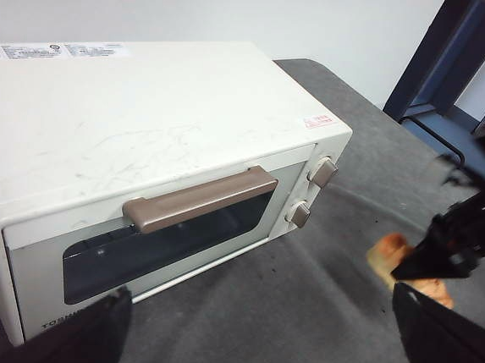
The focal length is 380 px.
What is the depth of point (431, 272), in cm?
40.5
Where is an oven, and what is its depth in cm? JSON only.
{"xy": [139, 127], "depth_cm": 32.1}
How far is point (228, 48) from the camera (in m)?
0.490
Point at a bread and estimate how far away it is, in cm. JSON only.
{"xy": [388, 255], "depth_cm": 45.0}
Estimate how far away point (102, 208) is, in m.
0.269
